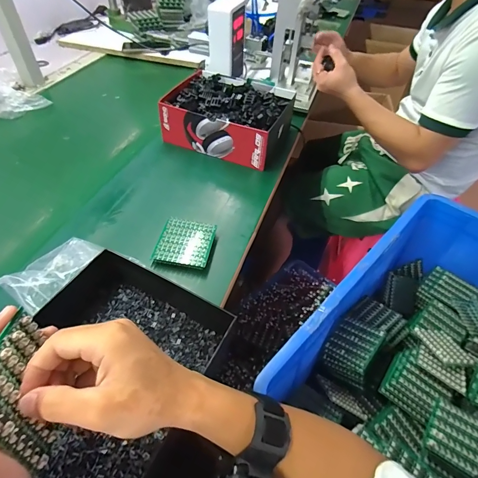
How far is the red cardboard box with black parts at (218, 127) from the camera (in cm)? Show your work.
Edge pixels: (161, 98), (286, 135)
Real size ≈ 28.3 cm
Size in pixels = sqrt((286 - 161)^2 + (135 - 98)^2) = 130 px
Focal length ≈ 330 px
Distance = focal length * real size / size in pixels = 330 * 28.3 / 130 = 71.8 cm
